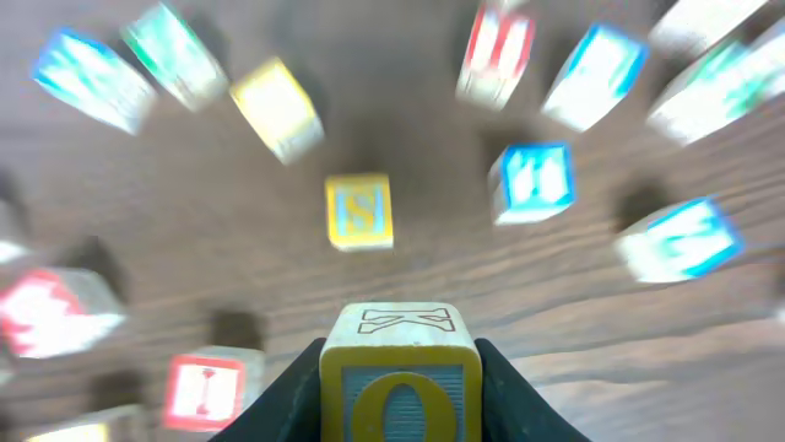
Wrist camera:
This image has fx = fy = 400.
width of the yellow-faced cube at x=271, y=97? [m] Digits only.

0.030

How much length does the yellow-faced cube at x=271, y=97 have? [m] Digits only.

0.048

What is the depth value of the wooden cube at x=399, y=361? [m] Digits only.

0.074

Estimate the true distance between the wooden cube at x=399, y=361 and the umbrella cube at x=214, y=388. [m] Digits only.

0.139

